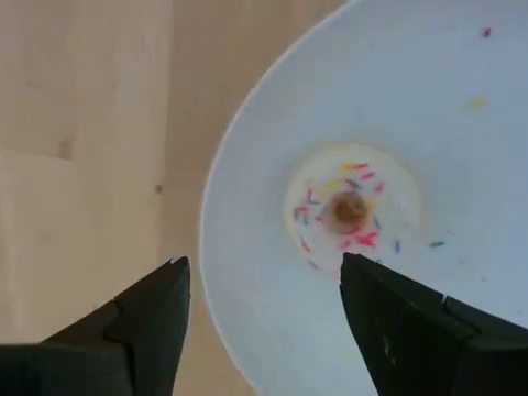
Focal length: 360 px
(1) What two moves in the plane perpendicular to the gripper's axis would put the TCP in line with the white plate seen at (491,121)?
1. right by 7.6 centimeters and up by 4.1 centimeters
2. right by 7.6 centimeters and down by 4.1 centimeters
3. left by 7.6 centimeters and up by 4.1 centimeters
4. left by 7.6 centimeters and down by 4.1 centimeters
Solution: 1
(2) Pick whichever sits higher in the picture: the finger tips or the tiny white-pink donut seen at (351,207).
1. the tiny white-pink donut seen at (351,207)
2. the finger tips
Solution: 1
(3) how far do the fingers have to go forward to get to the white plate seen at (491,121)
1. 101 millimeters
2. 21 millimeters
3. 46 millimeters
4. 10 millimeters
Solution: 2
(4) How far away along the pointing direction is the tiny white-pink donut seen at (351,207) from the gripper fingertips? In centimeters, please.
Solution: 1.7 centimeters
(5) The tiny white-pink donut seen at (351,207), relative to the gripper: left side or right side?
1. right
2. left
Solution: 1
